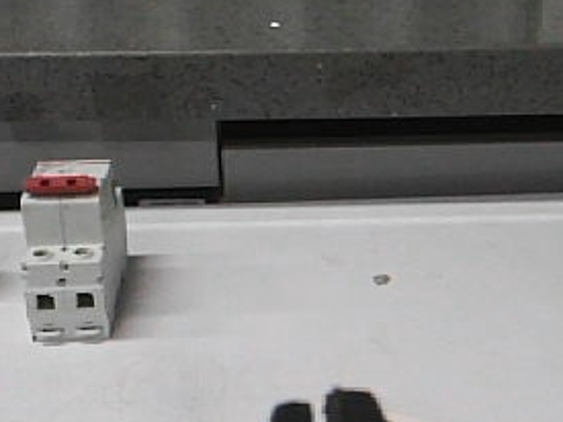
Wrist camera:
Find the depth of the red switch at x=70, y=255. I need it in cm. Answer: 45.3 cm
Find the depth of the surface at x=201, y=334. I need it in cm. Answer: 47.2 cm
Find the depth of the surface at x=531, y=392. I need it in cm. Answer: 42.6 cm
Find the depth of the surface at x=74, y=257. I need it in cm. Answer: 45.2 cm
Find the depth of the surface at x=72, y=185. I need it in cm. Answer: 45.7 cm
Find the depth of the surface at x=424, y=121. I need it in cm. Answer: 60.3 cm
